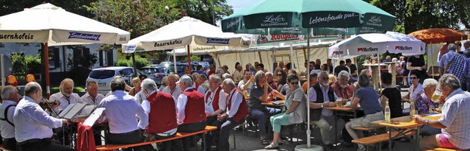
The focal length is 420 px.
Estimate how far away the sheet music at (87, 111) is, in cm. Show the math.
Edges: (76, 117), (96, 105)
Actual span ≈ 36.3 cm
Span in pixels = √((96 − 76)² + (117 − 105)²) = 23 px
Depth = focal length × actual span / span in pixels = 420 × 36.3 / 23 = 662.9 cm
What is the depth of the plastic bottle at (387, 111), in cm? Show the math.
Edges: (387, 101), (387, 122)
Actual span ≈ 29.1 cm
Span in pixels = 122 − 101 = 21 px
Depth = focal length × actual span / span in pixels = 420 × 29.1 / 21 = 582.0 cm
